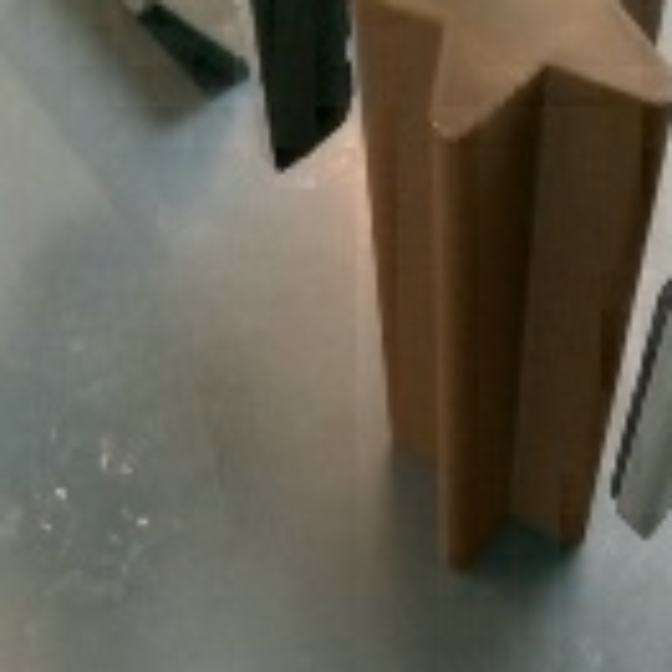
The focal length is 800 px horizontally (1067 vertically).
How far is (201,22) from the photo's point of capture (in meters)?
0.271

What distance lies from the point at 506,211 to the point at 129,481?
0.126 metres

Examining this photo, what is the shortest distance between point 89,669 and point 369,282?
0.108m

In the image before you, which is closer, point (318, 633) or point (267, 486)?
point (318, 633)

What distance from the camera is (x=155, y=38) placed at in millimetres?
306

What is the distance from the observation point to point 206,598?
0.193 meters

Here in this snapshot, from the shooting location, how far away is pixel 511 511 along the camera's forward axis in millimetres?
190

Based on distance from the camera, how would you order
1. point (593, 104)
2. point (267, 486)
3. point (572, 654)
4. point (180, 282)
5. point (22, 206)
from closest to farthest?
point (593, 104) < point (572, 654) < point (267, 486) < point (180, 282) < point (22, 206)

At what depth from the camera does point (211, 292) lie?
24.1 centimetres

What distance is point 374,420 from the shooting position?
21.2 cm

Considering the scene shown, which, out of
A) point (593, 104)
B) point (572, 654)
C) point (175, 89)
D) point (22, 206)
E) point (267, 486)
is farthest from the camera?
point (175, 89)

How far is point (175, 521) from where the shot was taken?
204 mm

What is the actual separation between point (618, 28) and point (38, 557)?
6.47 inches

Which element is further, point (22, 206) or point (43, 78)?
point (43, 78)

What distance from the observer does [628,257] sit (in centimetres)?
12.8

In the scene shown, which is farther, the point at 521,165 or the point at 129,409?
the point at 129,409

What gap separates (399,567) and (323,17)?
0.096m

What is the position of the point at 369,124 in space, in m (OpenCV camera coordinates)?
(0.006, -0.029, 0.147)

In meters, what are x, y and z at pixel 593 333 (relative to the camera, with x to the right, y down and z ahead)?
(0.047, 0.000, 0.141)

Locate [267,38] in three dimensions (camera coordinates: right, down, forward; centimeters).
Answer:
(-1.2, -4.0, 14.8)

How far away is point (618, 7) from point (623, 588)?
0.342 feet

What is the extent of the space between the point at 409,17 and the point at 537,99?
0.075 feet

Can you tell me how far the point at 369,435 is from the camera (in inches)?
8.26
